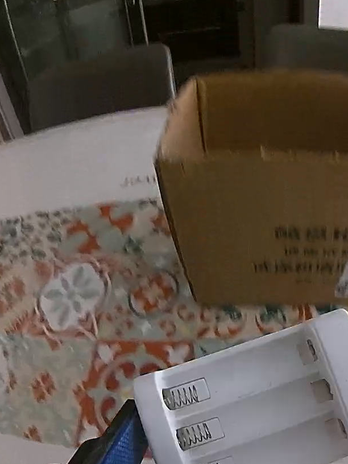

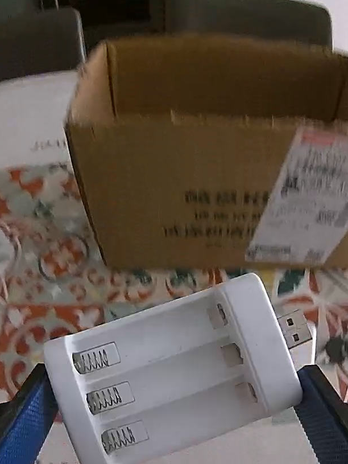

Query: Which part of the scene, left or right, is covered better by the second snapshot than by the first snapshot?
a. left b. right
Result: b
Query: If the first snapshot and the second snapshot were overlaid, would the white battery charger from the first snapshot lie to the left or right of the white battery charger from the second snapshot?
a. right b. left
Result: a
